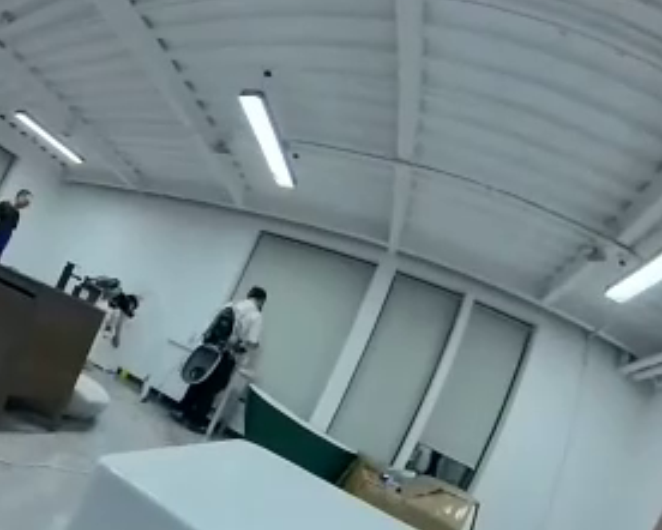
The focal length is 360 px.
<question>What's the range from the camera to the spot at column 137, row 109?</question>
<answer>Approx. 12.0 feet</answer>
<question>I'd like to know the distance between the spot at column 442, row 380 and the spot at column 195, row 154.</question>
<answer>Approx. 12.6 feet</answer>
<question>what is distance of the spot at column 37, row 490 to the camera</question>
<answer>Approx. 2.7 feet</answer>
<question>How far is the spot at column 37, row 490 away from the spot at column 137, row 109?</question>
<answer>Approx. 13.1 feet</answer>
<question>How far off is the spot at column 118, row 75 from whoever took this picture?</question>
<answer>Approx. 10.4 feet</answer>
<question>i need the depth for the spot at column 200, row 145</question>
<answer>Approx. 12.1 feet</answer>
